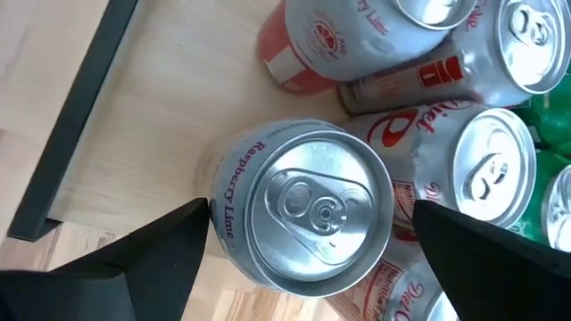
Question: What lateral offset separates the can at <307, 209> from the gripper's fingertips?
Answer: left 0.005m

